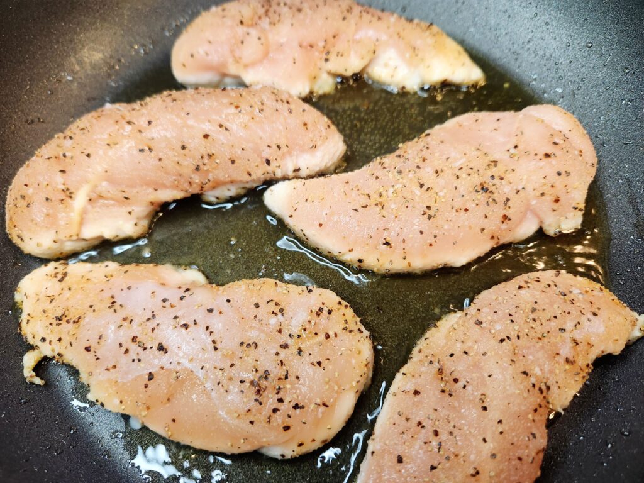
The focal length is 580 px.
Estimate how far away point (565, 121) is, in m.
0.282
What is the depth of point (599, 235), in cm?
28.0
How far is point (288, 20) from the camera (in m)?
0.316
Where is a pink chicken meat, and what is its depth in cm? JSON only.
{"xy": [202, 352], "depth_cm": 23.9}
